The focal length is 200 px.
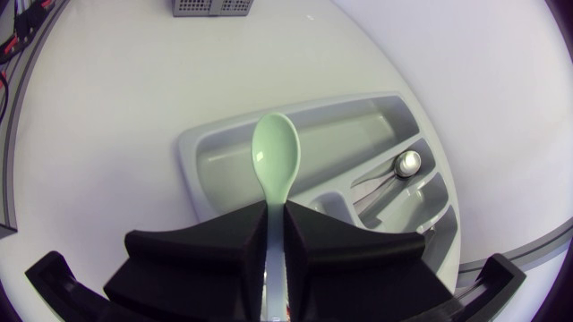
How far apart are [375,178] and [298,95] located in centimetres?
16.0

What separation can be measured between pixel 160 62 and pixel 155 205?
0.582 ft

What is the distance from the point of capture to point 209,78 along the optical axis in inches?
9.05

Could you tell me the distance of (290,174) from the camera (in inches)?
3.88

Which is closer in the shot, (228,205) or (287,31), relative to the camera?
(228,205)

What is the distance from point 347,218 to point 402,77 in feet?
1.877

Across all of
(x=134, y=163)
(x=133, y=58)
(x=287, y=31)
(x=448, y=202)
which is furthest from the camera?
(x=287, y=31)

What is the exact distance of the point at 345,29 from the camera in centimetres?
49.5

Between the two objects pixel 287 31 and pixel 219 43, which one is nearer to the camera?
pixel 219 43

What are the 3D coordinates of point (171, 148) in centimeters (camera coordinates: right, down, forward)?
(-10.3, -0.3, 17.8)

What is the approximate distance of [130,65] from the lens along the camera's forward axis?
191mm

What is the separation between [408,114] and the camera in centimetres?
29.9

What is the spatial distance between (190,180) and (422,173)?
0.333 m

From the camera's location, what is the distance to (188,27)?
0.841 ft

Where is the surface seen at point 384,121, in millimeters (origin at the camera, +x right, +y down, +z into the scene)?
(196, -55, 338)

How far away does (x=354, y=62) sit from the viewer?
0.405 m

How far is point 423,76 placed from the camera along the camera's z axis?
0.479m

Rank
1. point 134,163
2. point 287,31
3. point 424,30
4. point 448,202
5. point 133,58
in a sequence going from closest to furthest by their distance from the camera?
point 134,163 → point 133,58 → point 448,202 → point 287,31 → point 424,30

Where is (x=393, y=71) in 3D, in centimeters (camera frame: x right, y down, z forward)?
(34.2, -23.7, 50.2)

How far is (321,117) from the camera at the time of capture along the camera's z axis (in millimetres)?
239

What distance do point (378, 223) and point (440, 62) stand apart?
1.809ft

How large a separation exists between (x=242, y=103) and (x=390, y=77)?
0.445 m

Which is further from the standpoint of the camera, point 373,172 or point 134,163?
point 373,172
